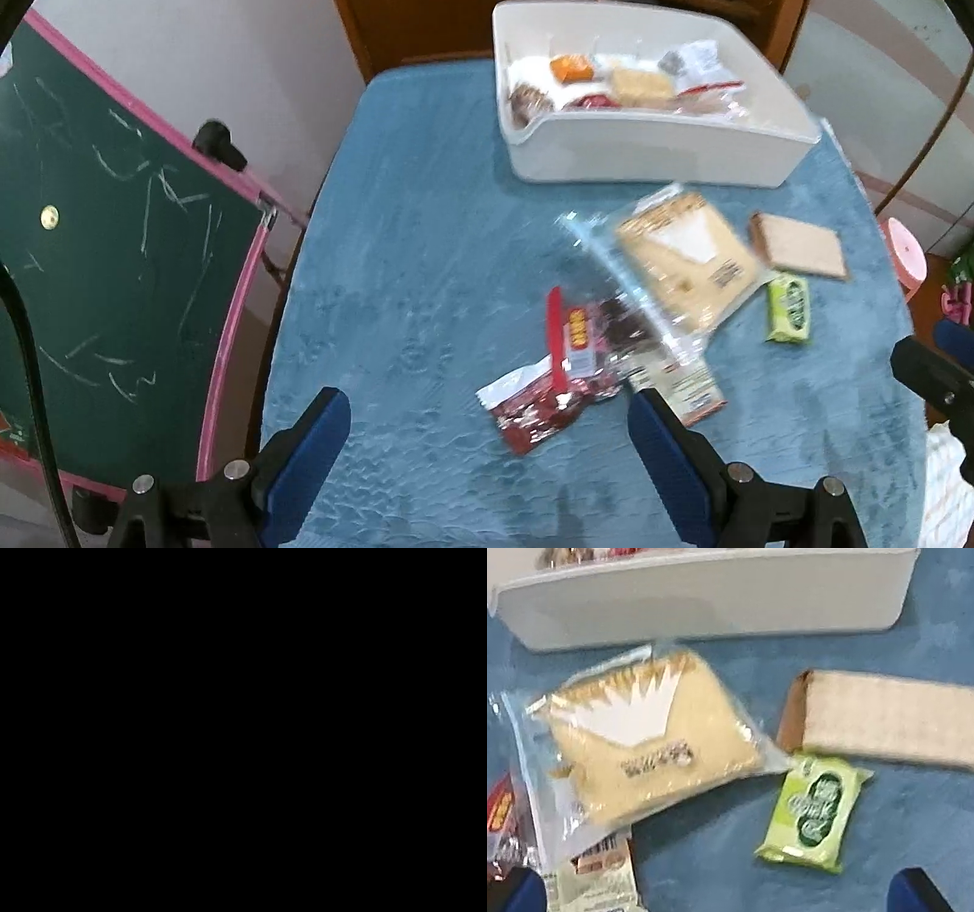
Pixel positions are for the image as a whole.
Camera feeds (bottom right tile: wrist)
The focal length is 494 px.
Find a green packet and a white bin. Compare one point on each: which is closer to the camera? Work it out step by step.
Green packet: pixel (812, 812), depth ≈ 25.6 cm
White bin: pixel (706, 603), depth ≈ 31.3 cm
Depths: 25.6 < 31.3
Closer to the camera: green packet
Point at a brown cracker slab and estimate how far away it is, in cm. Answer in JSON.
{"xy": [889, 718], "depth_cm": 27.9}
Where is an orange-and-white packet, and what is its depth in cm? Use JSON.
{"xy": [595, 895], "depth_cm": 25.4}
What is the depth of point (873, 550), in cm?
25.6
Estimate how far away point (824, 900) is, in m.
0.246
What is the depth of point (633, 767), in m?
0.256
